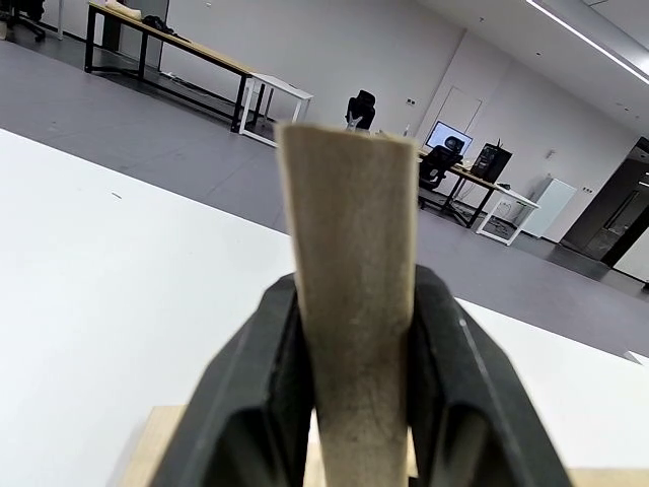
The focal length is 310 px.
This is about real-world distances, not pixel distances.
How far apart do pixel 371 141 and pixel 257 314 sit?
0.04 m

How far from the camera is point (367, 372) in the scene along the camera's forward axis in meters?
0.07

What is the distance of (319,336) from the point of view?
0.215 ft

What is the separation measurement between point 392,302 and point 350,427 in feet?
0.11

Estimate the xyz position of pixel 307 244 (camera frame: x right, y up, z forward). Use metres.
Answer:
(-0.006, 0.003, 0.061)

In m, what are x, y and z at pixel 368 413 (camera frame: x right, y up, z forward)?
(0.007, -0.036, 0.071)

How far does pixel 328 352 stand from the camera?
6.6 centimetres

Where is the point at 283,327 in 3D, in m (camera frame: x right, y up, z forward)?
(-0.011, -0.014, 0.063)

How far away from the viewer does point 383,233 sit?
0.06 m

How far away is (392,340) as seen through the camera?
0.214 ft

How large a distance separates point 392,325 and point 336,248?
20 mm

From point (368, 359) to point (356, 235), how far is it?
0.089 feet

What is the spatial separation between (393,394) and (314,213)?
44 millimetres

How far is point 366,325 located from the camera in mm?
64

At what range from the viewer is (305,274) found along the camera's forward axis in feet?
0.20

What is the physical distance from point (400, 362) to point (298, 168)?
0.05m

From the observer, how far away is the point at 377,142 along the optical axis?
56 millimetres

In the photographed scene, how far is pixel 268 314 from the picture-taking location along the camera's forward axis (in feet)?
0.22
